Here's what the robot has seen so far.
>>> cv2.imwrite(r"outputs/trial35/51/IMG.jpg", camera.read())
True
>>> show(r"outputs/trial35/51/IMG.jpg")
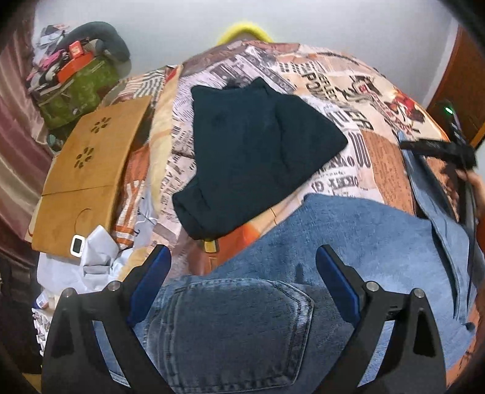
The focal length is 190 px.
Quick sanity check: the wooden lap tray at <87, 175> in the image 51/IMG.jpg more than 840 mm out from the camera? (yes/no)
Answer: No.
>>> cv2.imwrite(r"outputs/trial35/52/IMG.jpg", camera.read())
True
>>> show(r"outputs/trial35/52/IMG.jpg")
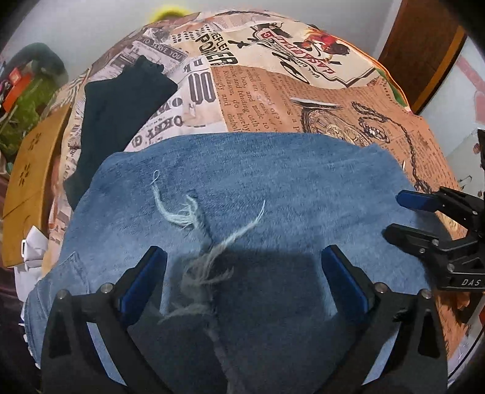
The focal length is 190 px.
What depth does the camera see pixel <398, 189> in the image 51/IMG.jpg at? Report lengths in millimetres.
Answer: 214 mm.
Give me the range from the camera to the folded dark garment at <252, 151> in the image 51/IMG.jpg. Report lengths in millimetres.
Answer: 271 mm.
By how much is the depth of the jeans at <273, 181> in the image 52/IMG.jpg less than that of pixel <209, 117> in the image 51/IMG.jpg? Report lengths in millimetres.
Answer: 198 mm.
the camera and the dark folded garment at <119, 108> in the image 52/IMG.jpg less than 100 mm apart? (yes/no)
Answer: No.
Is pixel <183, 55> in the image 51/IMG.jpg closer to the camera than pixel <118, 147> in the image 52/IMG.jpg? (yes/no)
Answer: No.
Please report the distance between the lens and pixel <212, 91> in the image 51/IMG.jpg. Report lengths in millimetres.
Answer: 356 mm.
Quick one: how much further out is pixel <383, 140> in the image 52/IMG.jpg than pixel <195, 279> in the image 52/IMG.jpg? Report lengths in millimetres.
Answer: 131 mm.
